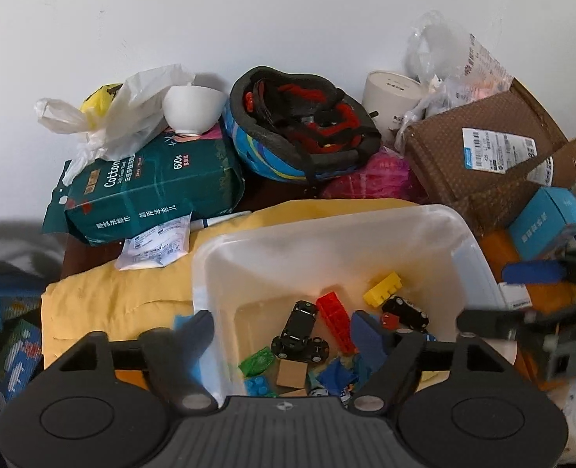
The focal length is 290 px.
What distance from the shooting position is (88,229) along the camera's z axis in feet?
1.226

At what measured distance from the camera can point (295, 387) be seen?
282mm

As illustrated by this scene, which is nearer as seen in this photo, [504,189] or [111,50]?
[504,189]

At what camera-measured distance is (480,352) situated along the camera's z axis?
0.073 metres

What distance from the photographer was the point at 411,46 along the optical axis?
17.49 inches

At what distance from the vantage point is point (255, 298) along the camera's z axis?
33.4 cm

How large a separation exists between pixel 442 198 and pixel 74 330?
1.685 ft

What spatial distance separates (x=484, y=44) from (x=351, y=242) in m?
0.608

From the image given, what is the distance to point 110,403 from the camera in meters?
0.050

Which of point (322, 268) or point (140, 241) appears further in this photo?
point (140, 241)

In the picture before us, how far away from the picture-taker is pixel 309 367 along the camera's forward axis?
11.88 inches

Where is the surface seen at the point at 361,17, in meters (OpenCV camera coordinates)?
(0.129, -0.380, 0.393)

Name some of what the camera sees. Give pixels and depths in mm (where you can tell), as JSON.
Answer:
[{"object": "plastic bag", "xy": [125, 109], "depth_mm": 317}, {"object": "blue carton", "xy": [547, 223]}, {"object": "white bowl", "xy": [193, 107], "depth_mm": 369}, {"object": "clear tub", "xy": [321, 246]}, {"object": "helmet", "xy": [301, 129], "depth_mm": 512}, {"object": "brown box", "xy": [489, 160], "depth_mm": 336}]

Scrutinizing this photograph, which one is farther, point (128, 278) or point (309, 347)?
point (128, 278)

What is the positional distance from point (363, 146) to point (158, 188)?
0.316m

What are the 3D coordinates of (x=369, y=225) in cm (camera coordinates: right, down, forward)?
(7.7, -0.9, 26.8)

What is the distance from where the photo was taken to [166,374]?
0.219 ft
